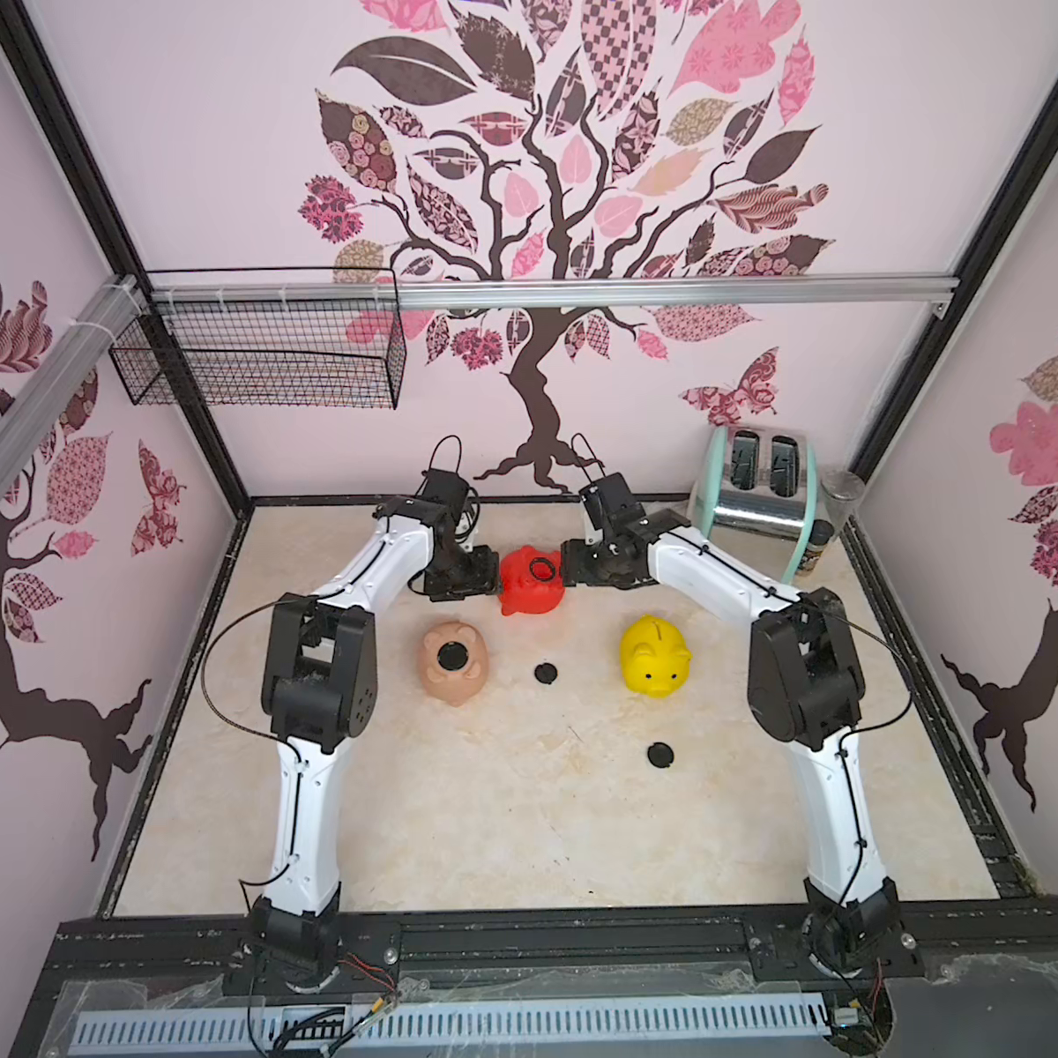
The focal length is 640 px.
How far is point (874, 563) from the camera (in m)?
1.201
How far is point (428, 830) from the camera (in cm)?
84.9
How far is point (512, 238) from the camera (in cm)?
90.7
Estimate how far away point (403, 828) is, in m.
0.851
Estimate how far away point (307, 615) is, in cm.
60.8
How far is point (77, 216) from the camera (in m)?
0.817
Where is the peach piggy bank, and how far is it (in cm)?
(454, 659), 90.8 cm
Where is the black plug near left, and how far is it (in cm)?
(453, 654), 91.3 cm
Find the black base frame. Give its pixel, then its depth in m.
(898, 981), 0.737 m
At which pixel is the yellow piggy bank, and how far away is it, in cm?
(656, 662), 91.4 cm
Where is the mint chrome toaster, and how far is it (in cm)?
(768, 477), 100.3 cm
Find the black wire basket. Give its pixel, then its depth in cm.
(324, 355), 81.5 cm
